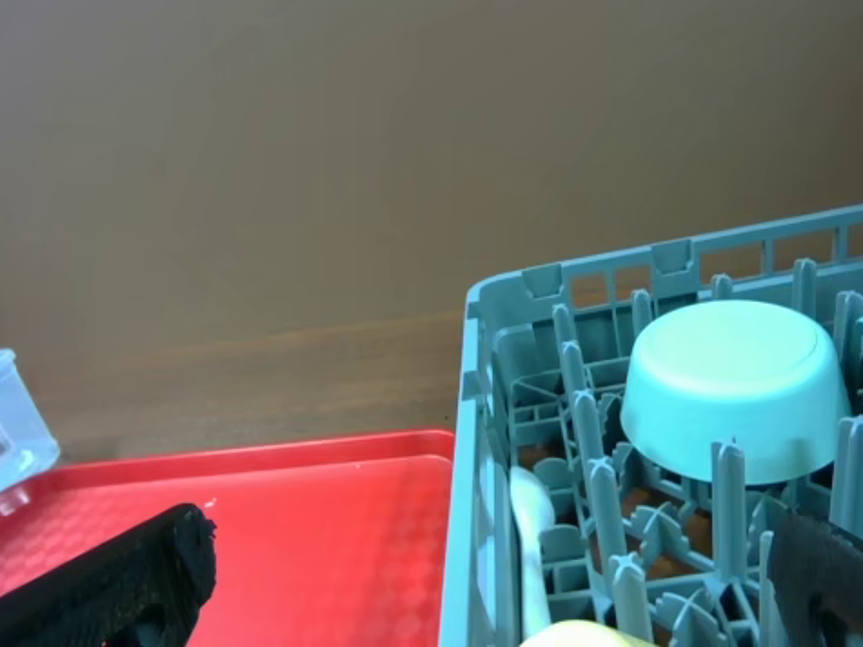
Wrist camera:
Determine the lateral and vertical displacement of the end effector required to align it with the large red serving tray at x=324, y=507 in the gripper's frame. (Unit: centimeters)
The in-plane displacement from the gripper axis to the large red serving tray at x=324, y=507 amounts to 11.3cm left and 20.8cm down.
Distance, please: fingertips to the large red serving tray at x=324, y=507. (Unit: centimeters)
Measured from the fingertips, the large red serving tray is 33.3cm away.
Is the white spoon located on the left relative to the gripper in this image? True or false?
False
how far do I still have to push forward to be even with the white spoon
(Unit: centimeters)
Moving straight along its axis, the tool tip reaches the level of the white spoon after 16.1cm.
